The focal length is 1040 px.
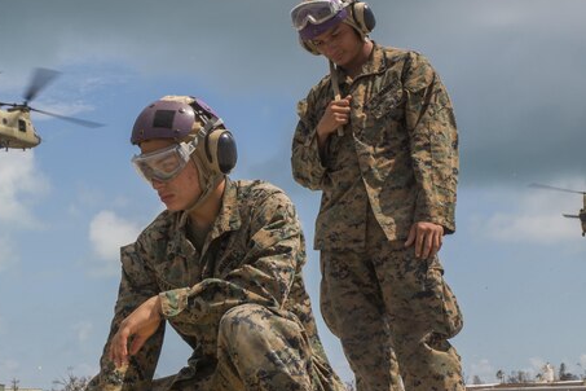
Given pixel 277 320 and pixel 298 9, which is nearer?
pixel 277 320

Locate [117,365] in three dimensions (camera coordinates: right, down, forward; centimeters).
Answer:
(-64, 62, 377)

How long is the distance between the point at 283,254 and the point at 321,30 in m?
2.11

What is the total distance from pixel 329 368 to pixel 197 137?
3.25 feet

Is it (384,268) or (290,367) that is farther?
(384,268)

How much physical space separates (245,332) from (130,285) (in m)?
0.78

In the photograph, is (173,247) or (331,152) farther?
(331,152)

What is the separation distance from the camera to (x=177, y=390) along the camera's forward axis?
412 centimetres

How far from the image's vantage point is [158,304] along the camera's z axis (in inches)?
146

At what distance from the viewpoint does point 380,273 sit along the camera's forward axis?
5.53 m

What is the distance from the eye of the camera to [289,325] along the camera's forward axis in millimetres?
3665

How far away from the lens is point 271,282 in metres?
3.80

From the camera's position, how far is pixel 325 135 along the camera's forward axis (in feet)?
18.9

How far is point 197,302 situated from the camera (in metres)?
3.86

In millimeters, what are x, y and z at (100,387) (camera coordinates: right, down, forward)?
(-707, 708, 3790)

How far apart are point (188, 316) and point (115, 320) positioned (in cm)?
37

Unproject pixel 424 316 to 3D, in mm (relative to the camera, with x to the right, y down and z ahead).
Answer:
(645, 602, 5347)

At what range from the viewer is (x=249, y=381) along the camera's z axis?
11.7ft

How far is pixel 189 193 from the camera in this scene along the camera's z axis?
3976 millimetres

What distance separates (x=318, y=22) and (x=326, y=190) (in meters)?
0.92

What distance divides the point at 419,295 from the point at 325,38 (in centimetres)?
148
